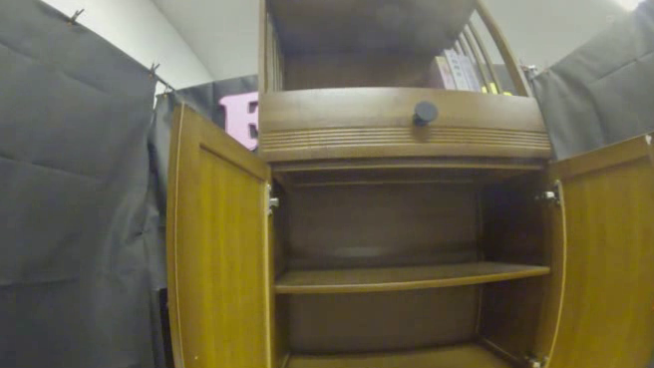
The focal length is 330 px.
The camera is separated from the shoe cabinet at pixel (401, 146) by 62.3cm.
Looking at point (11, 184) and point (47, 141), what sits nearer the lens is point (11, 184).
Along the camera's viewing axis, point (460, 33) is 97.5cm out.
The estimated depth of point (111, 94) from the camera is 123.7cm.
